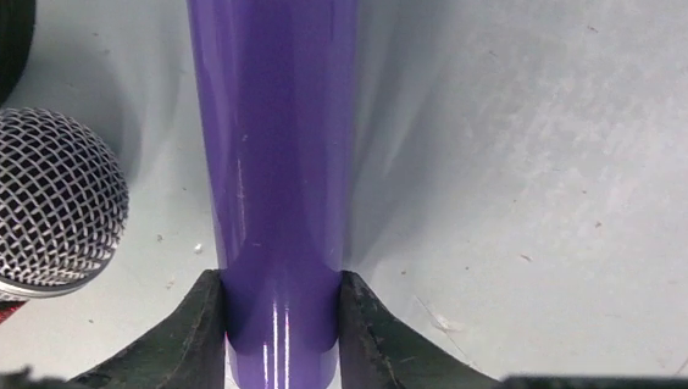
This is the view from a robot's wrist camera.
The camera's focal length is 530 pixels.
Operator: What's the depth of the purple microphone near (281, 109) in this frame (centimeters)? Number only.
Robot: 10
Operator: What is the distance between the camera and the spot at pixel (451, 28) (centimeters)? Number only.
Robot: 12
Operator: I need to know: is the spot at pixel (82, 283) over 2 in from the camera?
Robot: Yes.
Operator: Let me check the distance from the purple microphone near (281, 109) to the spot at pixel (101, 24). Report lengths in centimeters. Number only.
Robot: 7
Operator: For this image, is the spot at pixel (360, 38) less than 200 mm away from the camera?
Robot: Yes.
